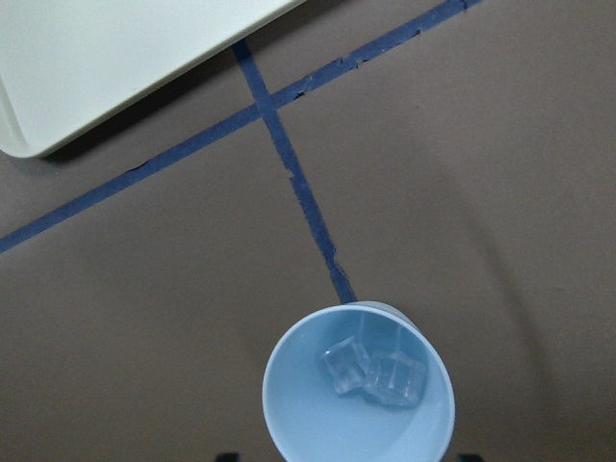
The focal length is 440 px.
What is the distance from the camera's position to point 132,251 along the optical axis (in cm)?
29.3

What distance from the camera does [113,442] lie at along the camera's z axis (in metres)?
0.296

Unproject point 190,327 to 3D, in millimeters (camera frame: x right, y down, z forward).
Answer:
(-76, 63, 283)

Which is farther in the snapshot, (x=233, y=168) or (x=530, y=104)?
(x=233, y=168)

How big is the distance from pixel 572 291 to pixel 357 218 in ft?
0.392

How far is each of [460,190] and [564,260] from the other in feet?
0.212

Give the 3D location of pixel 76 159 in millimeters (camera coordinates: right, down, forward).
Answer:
(-158, -48, 303)

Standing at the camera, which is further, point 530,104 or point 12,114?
point 12,114

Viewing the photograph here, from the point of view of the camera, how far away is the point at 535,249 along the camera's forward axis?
0.780ft

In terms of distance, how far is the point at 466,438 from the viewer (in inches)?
9.64

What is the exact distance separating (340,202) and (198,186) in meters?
0.091

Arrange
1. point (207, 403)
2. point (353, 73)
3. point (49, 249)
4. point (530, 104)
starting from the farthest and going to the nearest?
point (49, 249) → point (207, 403) → point (353, 73) → point (530, 104)

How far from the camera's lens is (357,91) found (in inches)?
10.21

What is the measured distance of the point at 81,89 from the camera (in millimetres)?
301

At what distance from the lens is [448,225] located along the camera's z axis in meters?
0.248

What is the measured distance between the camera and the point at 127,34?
0.293 meters

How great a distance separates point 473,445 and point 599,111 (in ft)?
0.626

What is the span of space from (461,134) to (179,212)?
177 mm

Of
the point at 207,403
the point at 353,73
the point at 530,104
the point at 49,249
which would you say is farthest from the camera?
the point at 49,249

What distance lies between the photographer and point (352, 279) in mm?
260

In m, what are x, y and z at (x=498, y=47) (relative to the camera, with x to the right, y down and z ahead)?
(0.103, -0.099, 0.242)

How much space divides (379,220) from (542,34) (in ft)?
0.432

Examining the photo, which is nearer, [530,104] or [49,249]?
[530,104]
